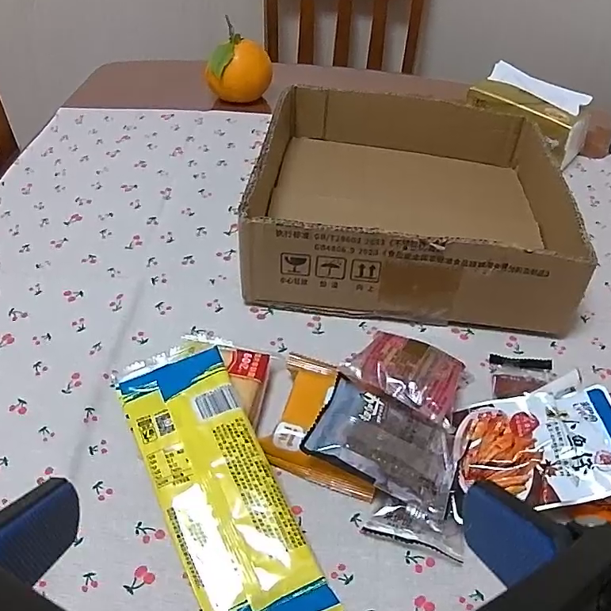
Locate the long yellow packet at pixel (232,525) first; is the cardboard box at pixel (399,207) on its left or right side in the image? right
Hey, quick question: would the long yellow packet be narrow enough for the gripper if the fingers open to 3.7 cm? no
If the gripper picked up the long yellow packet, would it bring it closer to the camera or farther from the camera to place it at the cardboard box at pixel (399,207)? farther
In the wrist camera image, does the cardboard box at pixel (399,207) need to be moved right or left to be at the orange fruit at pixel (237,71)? left
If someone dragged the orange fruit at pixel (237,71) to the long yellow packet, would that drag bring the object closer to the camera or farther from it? closer
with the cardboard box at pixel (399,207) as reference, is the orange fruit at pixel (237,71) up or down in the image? up
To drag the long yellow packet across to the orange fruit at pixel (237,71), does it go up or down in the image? up
